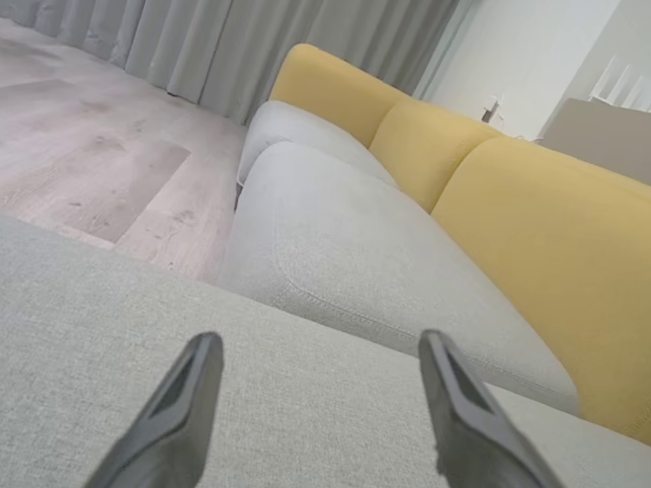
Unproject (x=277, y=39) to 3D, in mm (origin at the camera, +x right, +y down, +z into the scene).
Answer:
(-324, -1377, 3538)

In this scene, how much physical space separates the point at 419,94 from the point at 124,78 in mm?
1958

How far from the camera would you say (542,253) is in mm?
1099

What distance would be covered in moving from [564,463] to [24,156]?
5.168 ft

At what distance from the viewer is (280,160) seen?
1.31 m

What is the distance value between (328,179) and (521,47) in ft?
5.41

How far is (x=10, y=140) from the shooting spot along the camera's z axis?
151.9 cm

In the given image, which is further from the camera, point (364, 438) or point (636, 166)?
point (636, 166)

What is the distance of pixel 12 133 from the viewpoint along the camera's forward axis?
158.6cm

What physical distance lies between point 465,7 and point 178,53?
1.92m

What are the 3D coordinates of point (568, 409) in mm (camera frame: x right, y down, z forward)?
(383, 259, 751)

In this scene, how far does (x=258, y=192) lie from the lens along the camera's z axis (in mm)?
1118

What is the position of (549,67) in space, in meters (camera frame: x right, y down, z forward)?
(0.891, -0.699, 2.063)

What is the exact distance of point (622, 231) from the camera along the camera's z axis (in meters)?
0.92

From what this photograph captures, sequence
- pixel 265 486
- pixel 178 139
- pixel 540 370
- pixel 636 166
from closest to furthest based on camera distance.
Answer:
pixel 265 486 → pixel 540 370 → pixel 636 166 → pixel 178 139

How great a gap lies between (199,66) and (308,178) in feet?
8.93

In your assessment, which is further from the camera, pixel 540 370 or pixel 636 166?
pixel 636 166

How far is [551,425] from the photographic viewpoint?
49.0 cm

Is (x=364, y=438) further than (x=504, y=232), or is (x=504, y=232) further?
(x=504, y=232)

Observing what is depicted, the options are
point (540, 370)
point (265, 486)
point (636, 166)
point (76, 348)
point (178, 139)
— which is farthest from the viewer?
point (178, 139)

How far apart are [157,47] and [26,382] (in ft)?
11.91

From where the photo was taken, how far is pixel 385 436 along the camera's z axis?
1.072 ft

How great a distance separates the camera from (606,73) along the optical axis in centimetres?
182.5
